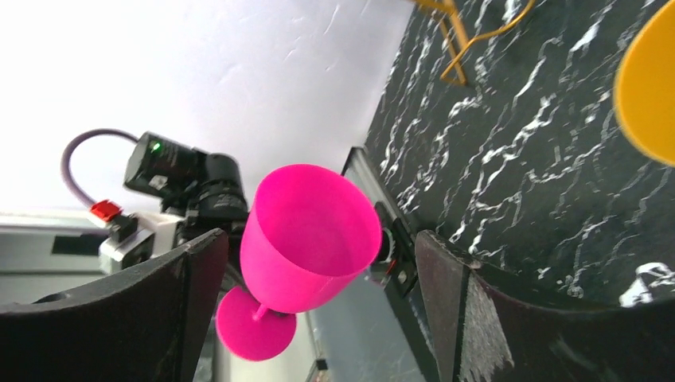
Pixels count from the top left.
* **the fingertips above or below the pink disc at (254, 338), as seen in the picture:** Above
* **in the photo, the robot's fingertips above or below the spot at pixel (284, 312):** Above
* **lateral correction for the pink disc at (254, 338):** Left 2.6 in
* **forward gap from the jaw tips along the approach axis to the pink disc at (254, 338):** 0.6 in
